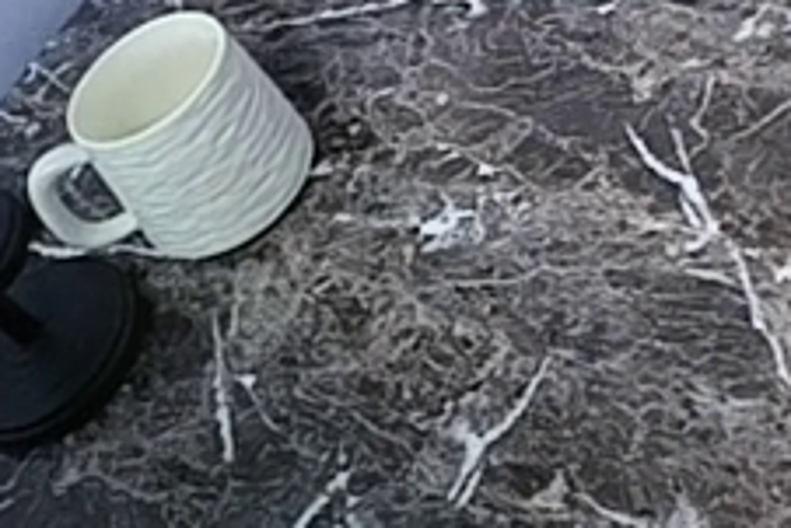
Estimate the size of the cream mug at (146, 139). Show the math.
True size: about 11.8 cm
Edges: (89, 75), (240, 245)
Size in pixels = sqrt((240 - 89)^2 + (245 - 75)^2) = 227 px
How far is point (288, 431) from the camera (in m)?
0.51
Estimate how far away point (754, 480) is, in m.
0.39
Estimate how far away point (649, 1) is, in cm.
54.3
